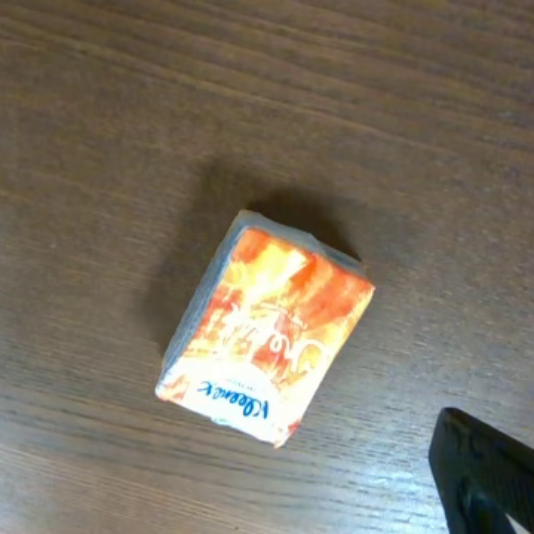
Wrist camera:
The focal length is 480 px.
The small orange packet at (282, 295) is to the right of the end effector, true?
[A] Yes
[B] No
[A] Yes
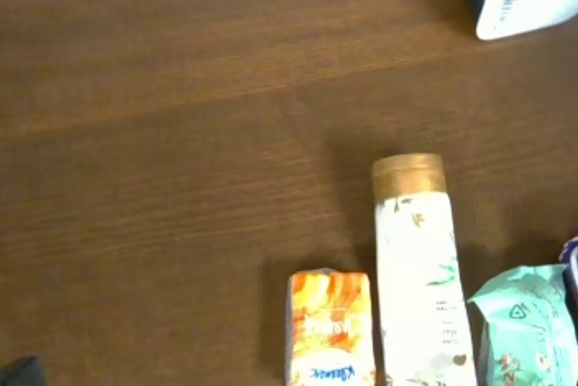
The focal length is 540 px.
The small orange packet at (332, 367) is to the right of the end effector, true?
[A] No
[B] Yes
[B] Yes
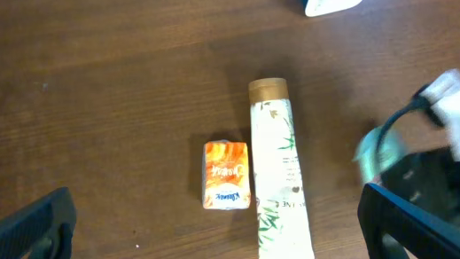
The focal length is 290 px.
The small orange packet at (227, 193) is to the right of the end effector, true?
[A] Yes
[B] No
[A] Yes
